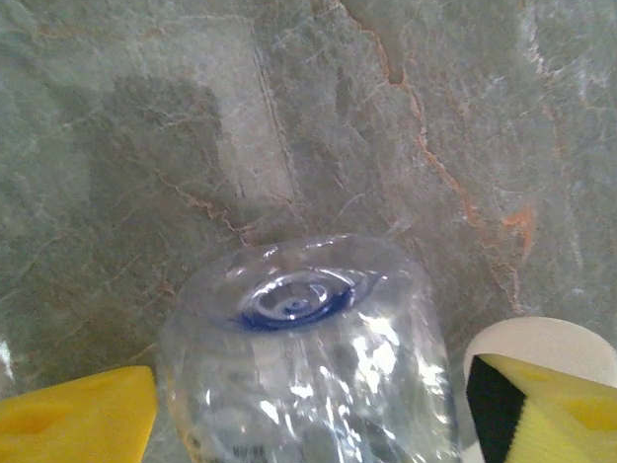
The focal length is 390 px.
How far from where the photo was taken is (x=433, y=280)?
124 mm

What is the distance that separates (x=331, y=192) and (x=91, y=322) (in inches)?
2.64

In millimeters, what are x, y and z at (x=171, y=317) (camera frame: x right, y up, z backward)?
(-34, -21, -95)

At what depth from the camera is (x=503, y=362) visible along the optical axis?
0.08 m

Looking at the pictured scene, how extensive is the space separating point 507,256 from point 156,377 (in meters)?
0.12

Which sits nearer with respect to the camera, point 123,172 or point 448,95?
point 123,172

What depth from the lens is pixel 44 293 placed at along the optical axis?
86 millimetres

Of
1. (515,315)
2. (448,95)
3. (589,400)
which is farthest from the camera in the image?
(515,315)

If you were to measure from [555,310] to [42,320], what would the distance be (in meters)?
0.17

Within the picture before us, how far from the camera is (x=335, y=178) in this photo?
4.10 inches

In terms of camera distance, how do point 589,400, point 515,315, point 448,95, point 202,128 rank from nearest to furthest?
point 589,400 → point 202,128 → point 448,95 → point 515,315

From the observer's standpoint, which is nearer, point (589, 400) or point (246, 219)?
point (589, 400)

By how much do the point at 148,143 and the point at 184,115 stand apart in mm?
10

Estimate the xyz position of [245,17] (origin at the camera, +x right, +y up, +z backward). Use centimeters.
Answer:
(-1.4, 4.9, -8.7)

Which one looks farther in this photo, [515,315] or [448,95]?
[515,315]

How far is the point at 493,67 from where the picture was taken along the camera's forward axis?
0.374 feet

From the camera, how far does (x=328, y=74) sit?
0.319ft

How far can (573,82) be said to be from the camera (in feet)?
0.41

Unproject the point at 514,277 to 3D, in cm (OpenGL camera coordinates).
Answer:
(7.3, -1.6, -13.7)

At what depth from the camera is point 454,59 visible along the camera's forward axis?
10.9cm

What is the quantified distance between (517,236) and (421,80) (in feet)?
0.21

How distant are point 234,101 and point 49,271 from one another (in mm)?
57

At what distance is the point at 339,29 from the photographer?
0.313 feet
